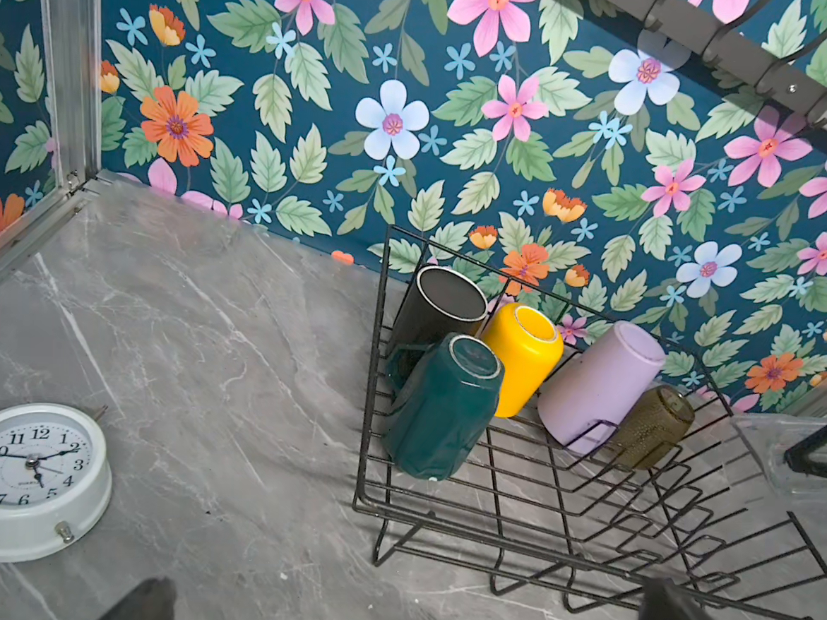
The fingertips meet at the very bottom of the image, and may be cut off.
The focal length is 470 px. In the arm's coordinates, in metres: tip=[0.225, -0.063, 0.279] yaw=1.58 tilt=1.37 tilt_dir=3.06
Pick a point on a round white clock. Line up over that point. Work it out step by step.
Round white clock: at (28, 470)
Going straight down, the gripper lands: below the picture
Error right in the picture: about -0.160 m
Error up in the picture: about 0.145 m
Picture right, in the arm's axes = (cos(yaw), sin(yaw)) = (cos(1.58), sin(1.58)) = (-0.009, 1.000)
Picture up, in the arm's axes = (-sin(yaw), cos(yaw)) = (-1.000, -0.009)
Move = error right * picture right + error up * picture up = -0.160 * (-0.009, 1.000) + 0.145 * (-1.000, -0.009) = (-0.144, -0.161) m
New position = tip + move = (0.225, -0.063) + (-0.144, -0.161) = (0.081, -0.224) m
Length of the move = sqrt((-0.144)^2 + (-0.161)^2) = 0.216 m
Lined up before moving (within 0.02 m)? 0.216 >= 0.02, so no
